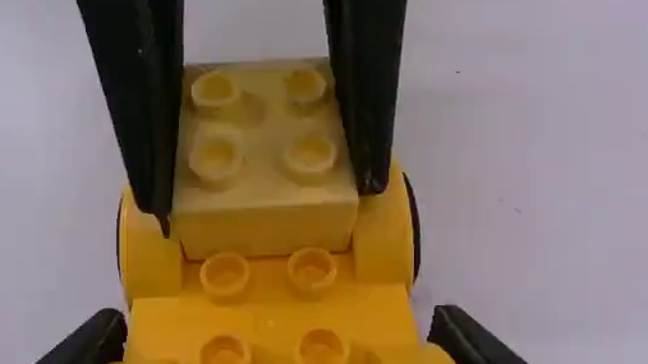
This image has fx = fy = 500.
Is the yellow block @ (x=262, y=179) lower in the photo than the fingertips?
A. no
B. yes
A
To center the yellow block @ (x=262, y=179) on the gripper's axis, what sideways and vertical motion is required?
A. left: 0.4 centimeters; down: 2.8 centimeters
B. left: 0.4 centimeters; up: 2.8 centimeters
B
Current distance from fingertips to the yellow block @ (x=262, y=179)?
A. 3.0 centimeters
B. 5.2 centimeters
A
